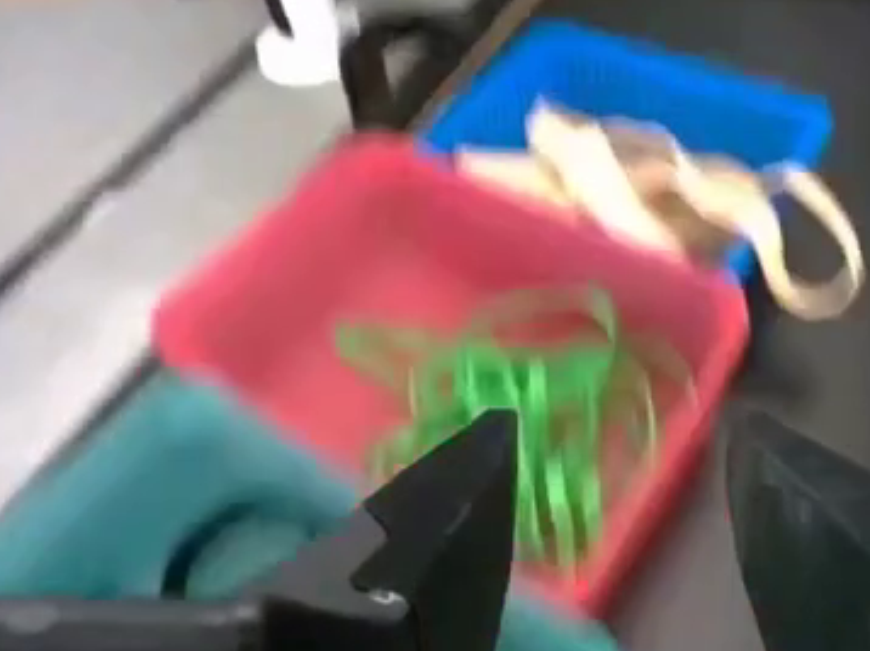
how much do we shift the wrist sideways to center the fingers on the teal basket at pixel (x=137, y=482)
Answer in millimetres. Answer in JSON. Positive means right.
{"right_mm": -152}
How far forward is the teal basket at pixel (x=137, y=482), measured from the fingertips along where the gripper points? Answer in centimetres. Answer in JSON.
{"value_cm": 13.0}
